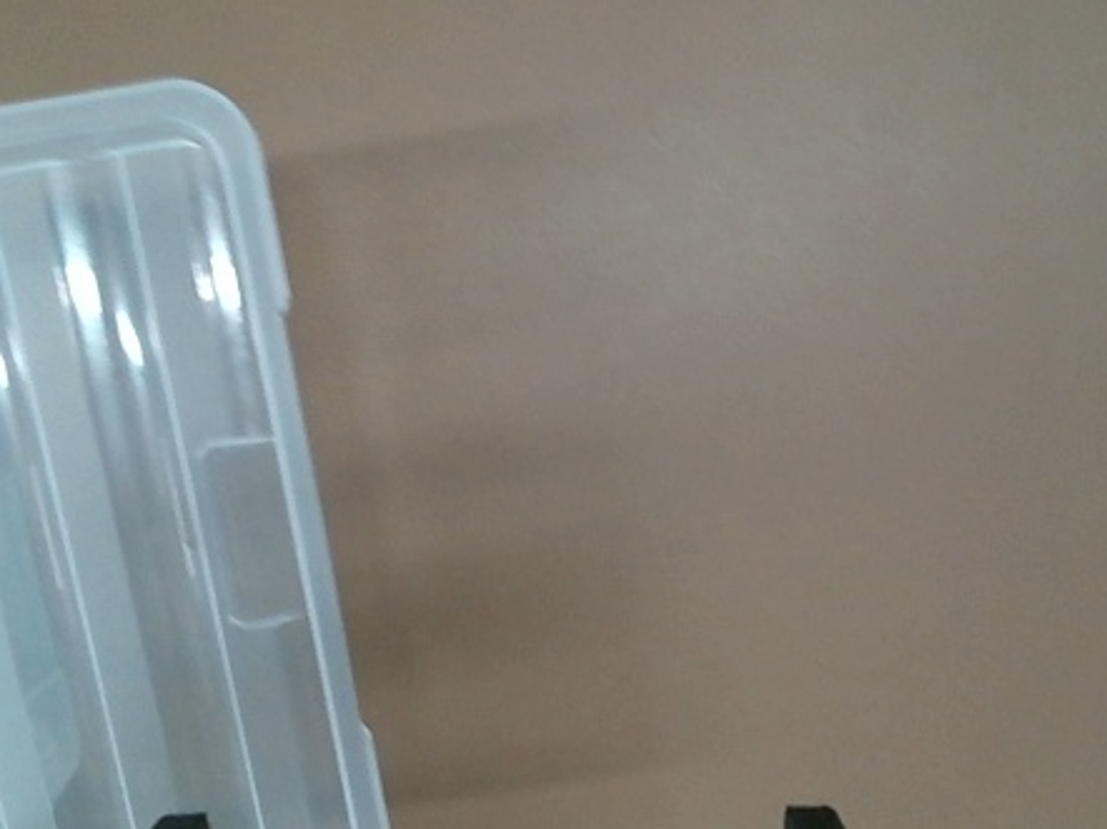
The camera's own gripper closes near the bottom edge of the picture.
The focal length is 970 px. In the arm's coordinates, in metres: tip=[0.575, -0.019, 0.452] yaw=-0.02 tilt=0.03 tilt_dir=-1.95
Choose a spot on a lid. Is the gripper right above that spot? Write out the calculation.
Lid: at (48, 622)
Spot straight below the gripper: (547, 467)
Error right in the image ≈ -0.251 m
Error up in the image ≈ -0.057 m
Image right, in the arm's axes = (cos(yaw), sin(yaw)) = (cos(-0.02), sin(-0.02)) = (1.000, -0.020)
Image up, in the arm's axes = (-sin(yaw), cos(yaw)) = (0.020, 1.000)
Move = error right × image right + error up × image up = -0.251 × (1.000, -0.020) + (-0.057) × (0.020, 1.000) = (-0.252, -0.052) m
Goal = tip + move = (0.575, -0.019) + (-0.252, -0.052) = (0.323, -0.071) m
Distance to move = √((-0.252)² + (-0.052)²) = 0.257 m
Lined up (within 0.02 m)? 0.257 ≥ 0.02, so no
